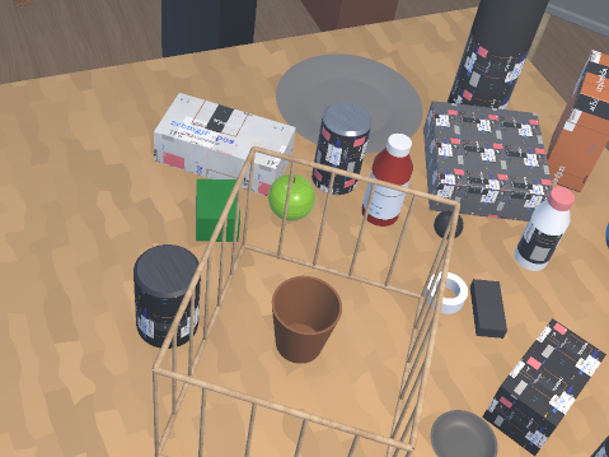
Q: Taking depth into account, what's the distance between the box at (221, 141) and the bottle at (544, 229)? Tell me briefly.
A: The bottle at (544, 229) lies at a distance from the box at (221, 141) of about 43.7 centimeters.
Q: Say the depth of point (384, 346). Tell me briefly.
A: Point (384, 346) lies at roughly 102.1 centimeters from the camera.
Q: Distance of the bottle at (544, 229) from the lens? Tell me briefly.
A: The distance from the camera to the bottle at (544, 229) is 106.7 centimeters.
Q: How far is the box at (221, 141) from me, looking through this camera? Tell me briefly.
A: From where the picture was taken, the box at (221, 141) is about 113.0 centimeters away.
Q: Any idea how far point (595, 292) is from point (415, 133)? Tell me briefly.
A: distance from point (595, 292) to point (415, 133) is roughly 34.3 centimeters
